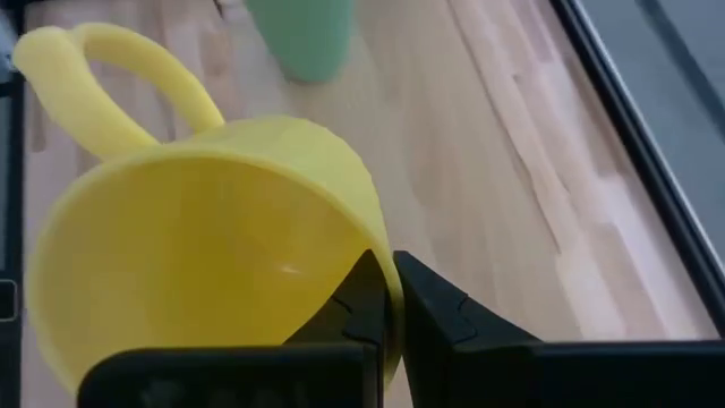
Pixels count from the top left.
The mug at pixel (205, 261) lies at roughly 14 cm from the camera.
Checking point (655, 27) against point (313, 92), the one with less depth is point (313, 92).
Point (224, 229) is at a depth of 15 cm.
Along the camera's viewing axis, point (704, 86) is 154 cm out.
